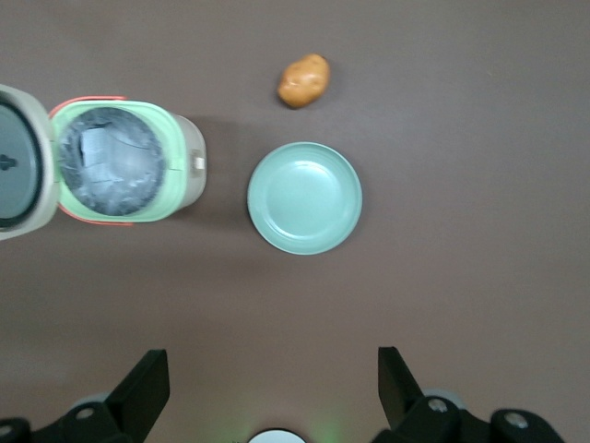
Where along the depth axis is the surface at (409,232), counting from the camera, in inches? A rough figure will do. 26 in
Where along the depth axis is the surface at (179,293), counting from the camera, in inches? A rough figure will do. 27 in
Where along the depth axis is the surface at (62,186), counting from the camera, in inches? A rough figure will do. 18 in
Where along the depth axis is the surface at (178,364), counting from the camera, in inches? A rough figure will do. 28 in
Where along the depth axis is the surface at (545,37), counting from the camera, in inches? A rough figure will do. 23 in
